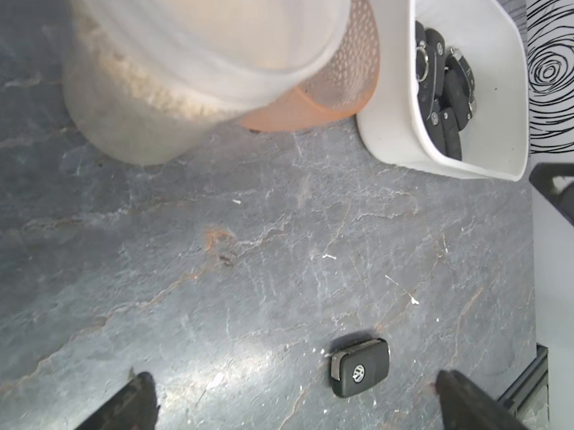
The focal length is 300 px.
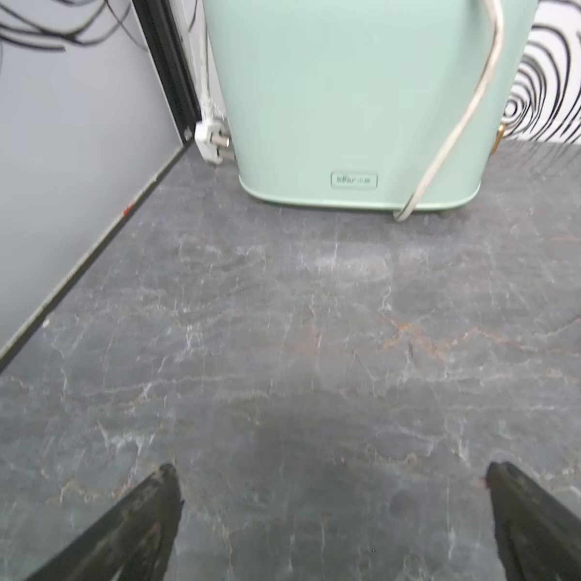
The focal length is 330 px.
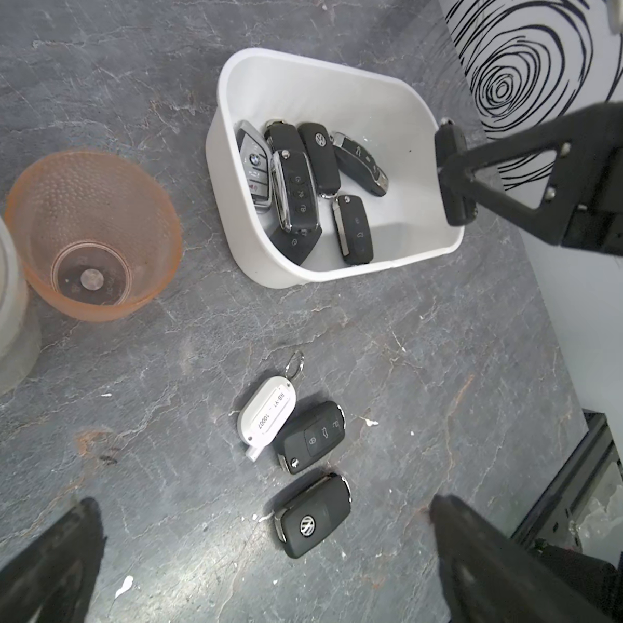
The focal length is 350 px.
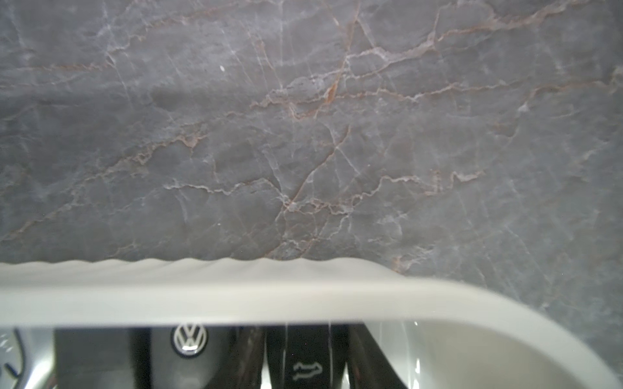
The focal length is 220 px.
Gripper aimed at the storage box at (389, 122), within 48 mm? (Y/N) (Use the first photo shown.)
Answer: N.
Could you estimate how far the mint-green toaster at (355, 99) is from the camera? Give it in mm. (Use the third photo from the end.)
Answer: Around 222 mm.
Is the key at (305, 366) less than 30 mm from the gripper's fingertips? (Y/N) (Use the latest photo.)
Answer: Y.
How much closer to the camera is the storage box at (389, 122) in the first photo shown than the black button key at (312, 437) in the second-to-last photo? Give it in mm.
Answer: 42 mm.
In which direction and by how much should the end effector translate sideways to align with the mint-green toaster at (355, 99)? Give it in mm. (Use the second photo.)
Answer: Right 15 mm.
